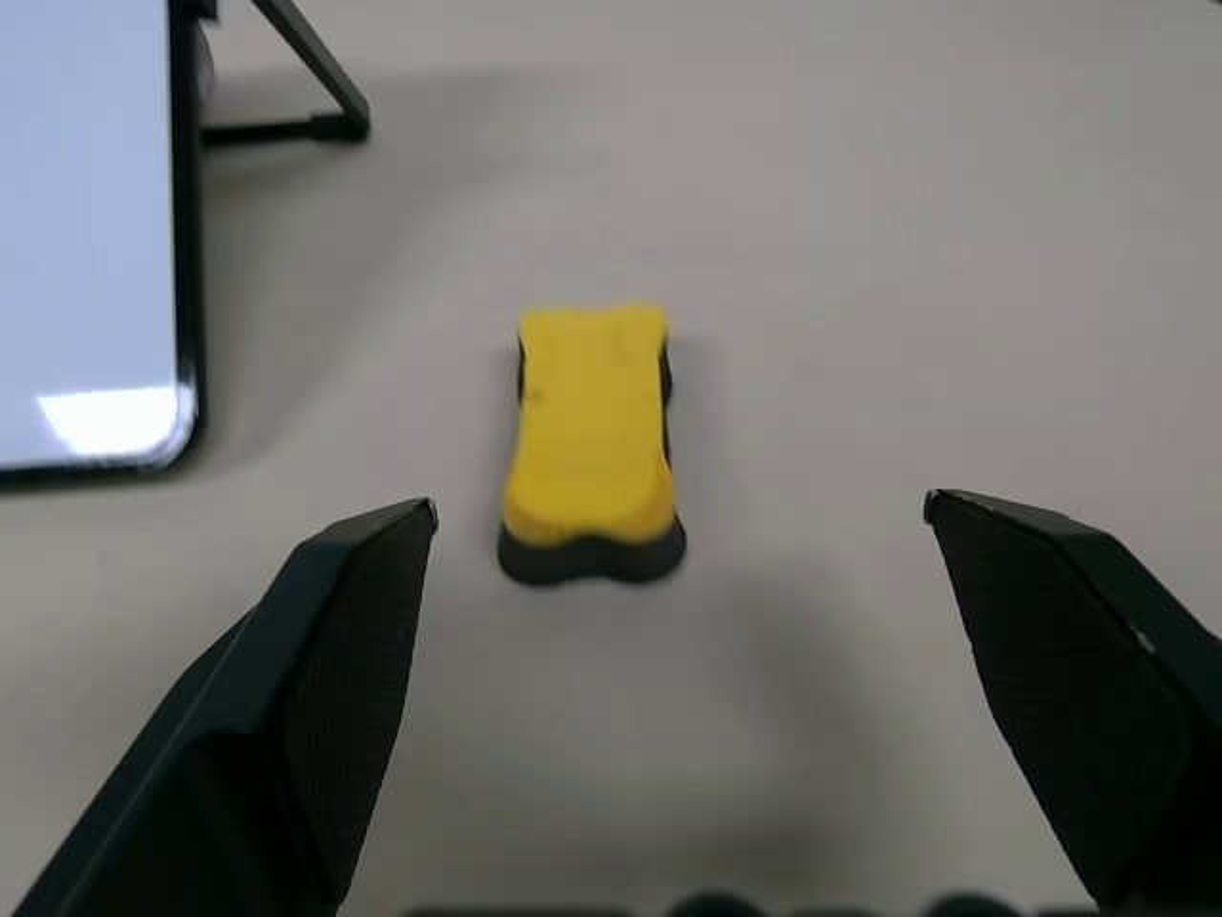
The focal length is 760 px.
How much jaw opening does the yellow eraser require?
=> 2.9 cm
